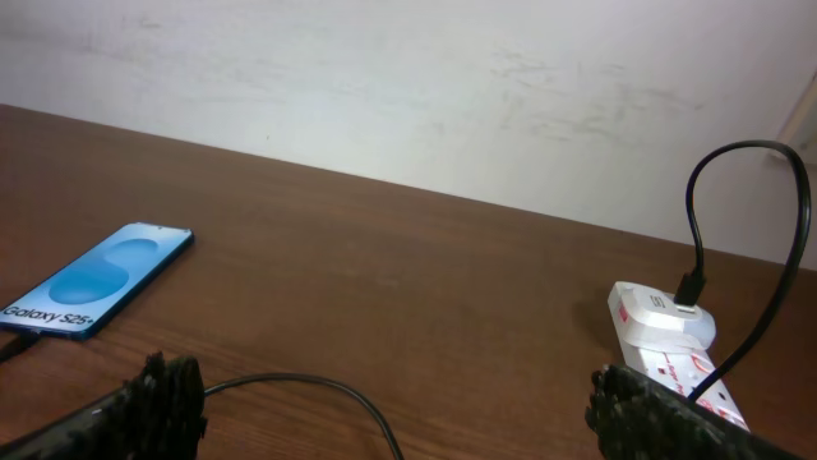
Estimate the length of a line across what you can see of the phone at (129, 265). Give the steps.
Real span ≈ 15.5 cm
Edges: (33, 331), (183, 229)
Span in the image = √((183 − 33)² + (331 − 229)²) = 181 px
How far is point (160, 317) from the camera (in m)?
0.337
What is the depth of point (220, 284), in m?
0.384
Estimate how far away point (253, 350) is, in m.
0.320
